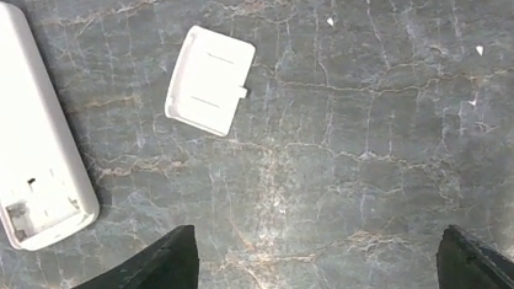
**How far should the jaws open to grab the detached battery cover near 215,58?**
The detached battery cover near 215,58 has a width of 4.1 centimetres.

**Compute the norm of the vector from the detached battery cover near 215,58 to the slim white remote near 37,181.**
The slim white remote near 37,181 lies at a distance from the detached battery cover near 215,58 of about 11.8 centimetres.

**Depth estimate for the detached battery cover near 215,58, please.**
In this image, the depth of the detached battery cover near 215,58 is roughly 27.1 centimetres.

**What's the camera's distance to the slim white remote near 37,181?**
The camera sees the slim white remote near 37,181 at a depth of 28.5 centimetres.

